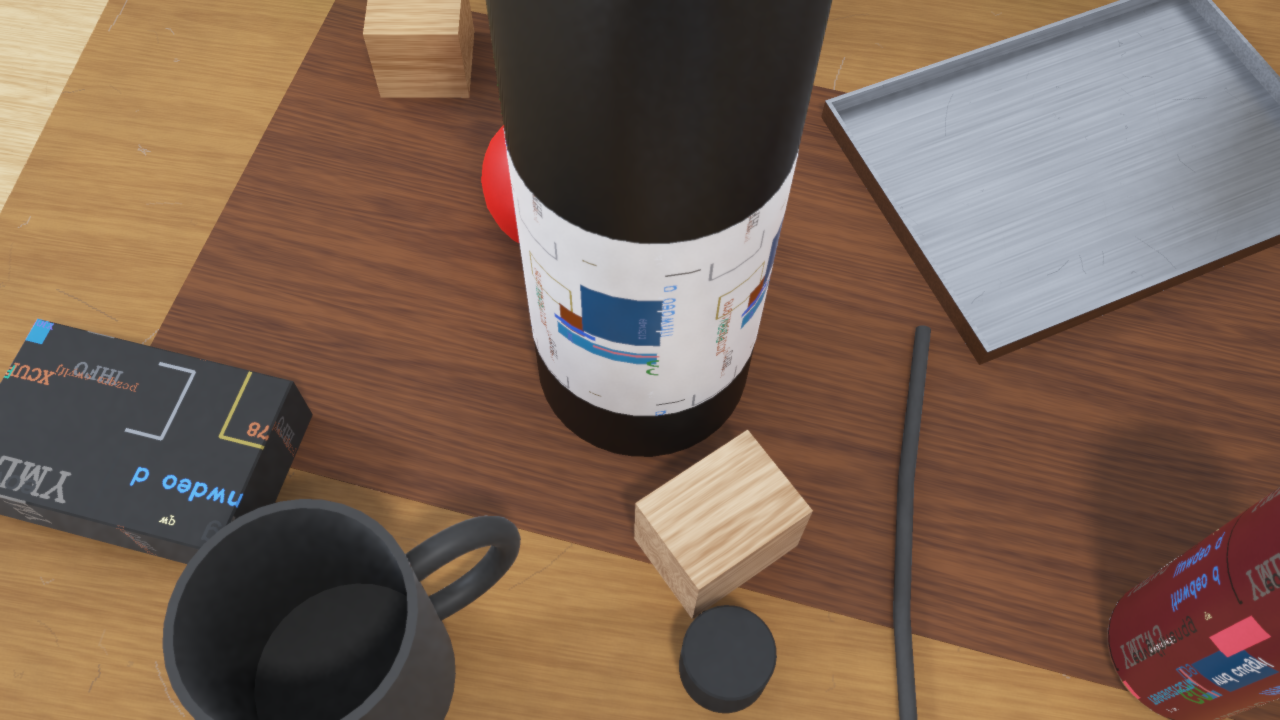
Prompt: Is the block at (420, 47) at less than 100 cm from the camera? Answer in JSON.
Response: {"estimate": true}

Prompt: Is the cylinder at (727, 658) at less than 20 cm from the camera? Answer in JSON.
Response: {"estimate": false}

Prompt: By how much does the camera's distance to the mug at (323, 616) exceed its distance to the point at (727, 263)? I need it in cm. Answer in JSON.
Response: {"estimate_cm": 8.2}

Prompt: depth from camera for the point at (1254, 151)
I need it in cm. Answer in JSON.
Response: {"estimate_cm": 52.3}

